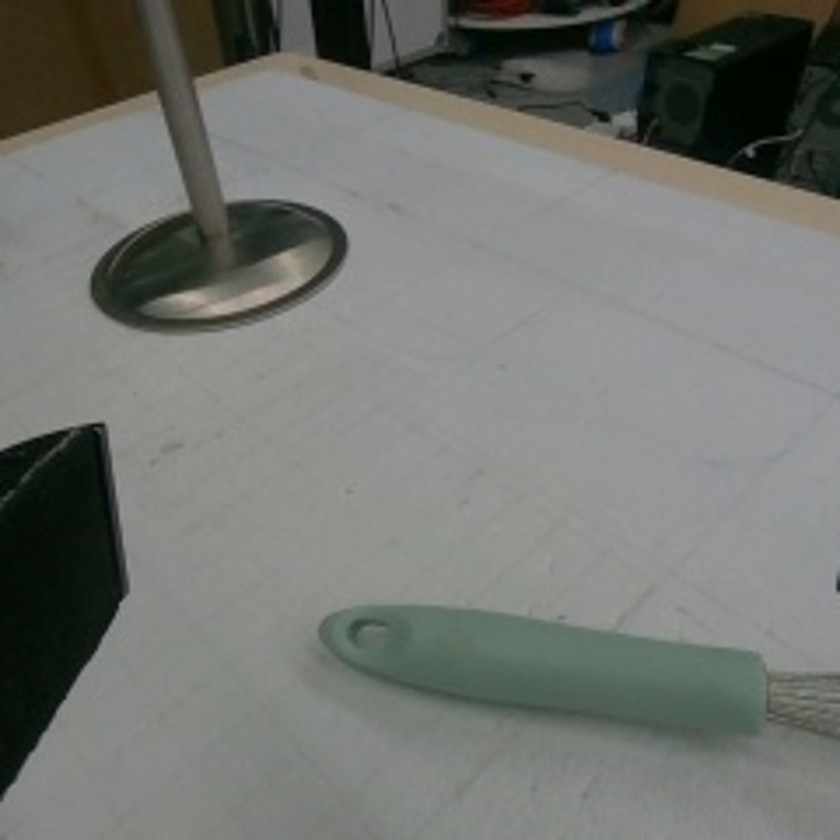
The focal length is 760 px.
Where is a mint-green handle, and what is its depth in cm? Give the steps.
Position in the image: (474, 656)
Opposite edges: (319, 630), (766, 699)
Apparent size = √((766 - 319)² + (699 - 630)²) = 452 px
Actual size ≈ 12.5 cm
Depth = focal length · actual size / apparent size = 760 · 12.5 / 452 = 21.0 cm
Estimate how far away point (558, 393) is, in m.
0.326
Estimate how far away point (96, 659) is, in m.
0.244
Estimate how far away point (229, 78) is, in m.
0.744
